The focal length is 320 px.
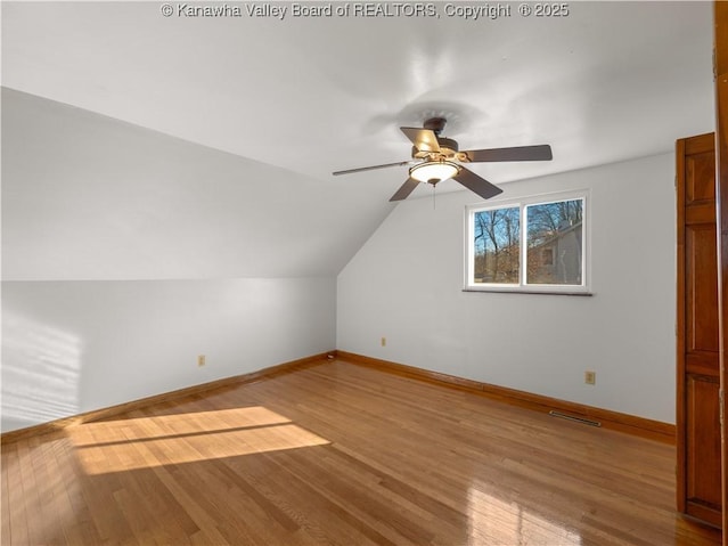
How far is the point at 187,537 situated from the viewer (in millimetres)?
1642

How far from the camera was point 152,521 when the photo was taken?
5.73ft

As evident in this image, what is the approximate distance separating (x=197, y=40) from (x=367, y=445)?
2690 millimetres

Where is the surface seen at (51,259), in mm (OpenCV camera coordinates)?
(-2465, -108, 2542)

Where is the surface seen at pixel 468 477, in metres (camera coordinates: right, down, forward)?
(0.70, 1.35, 2.13)

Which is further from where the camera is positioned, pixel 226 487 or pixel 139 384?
pixel 139 384

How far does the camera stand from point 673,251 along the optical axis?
2.58 metres

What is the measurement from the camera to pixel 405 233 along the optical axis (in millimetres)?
4300

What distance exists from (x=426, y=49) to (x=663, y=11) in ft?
2.82

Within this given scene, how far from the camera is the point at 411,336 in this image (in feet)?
13.9

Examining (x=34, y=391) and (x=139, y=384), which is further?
(x=139, y=384)

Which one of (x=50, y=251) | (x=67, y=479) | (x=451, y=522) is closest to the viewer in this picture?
(x=451, y=522)

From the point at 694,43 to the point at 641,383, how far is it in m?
2.53

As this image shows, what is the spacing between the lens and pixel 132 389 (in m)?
3.16

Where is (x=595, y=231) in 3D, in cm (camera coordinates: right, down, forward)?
(212, -38, 294)

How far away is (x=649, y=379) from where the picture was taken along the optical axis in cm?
268

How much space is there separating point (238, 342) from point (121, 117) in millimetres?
2780

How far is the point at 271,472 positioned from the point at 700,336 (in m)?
2.69

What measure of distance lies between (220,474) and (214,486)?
11 centimetres

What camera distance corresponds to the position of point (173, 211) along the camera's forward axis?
270 centimetres

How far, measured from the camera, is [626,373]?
2.78 m

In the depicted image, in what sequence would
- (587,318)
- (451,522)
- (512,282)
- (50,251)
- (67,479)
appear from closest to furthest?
(451,522) → (67,479) → (50,251) → (587,318) → (512,282)

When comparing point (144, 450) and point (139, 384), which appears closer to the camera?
point (144, 450)
